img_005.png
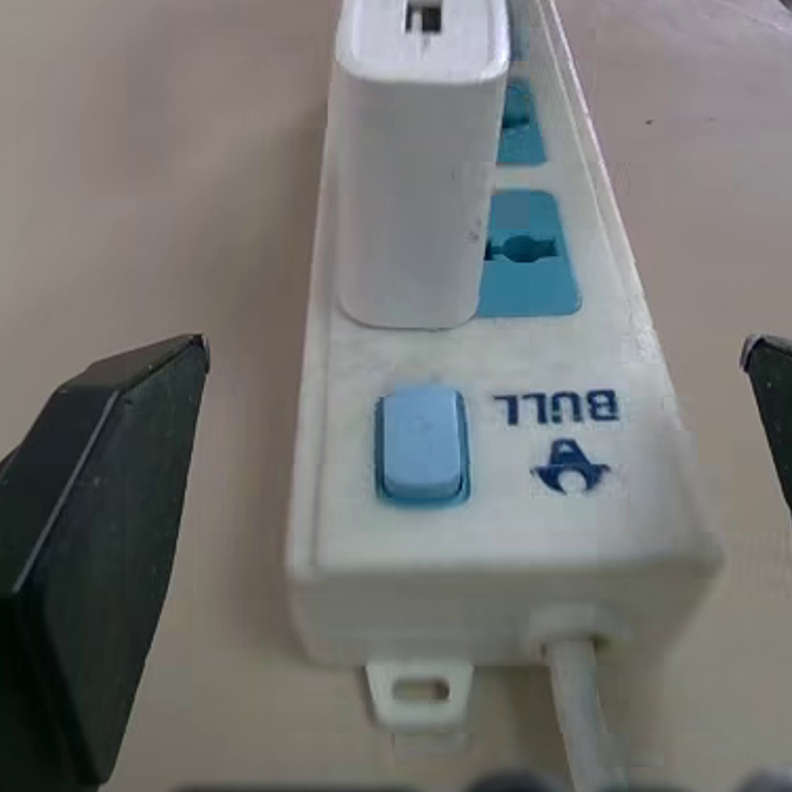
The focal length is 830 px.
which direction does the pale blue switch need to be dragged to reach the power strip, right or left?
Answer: right
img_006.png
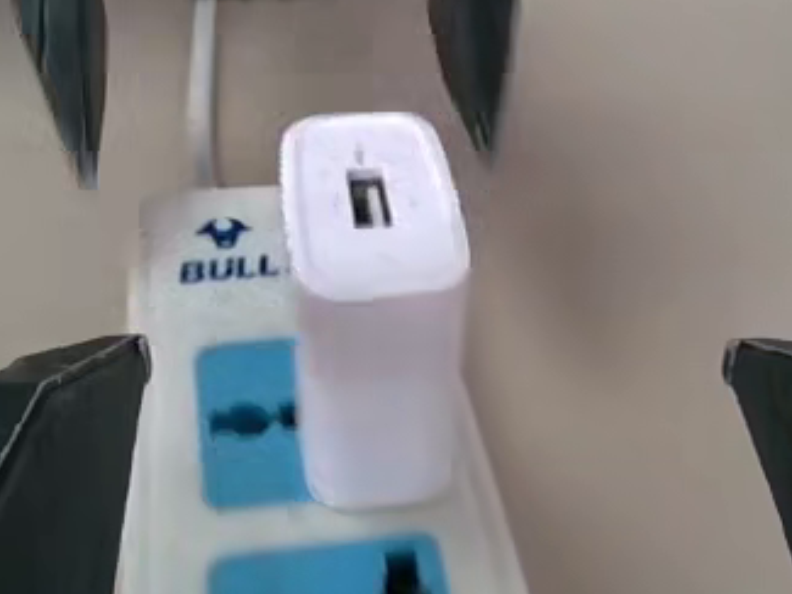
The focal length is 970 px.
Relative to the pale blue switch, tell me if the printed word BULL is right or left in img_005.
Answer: right
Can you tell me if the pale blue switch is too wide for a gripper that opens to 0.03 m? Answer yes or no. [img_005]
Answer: no
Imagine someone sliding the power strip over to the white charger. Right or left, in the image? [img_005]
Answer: left
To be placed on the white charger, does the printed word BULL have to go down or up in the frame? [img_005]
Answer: up
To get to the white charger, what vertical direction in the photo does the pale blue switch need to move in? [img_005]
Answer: up
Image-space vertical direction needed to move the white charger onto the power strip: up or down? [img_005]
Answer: down
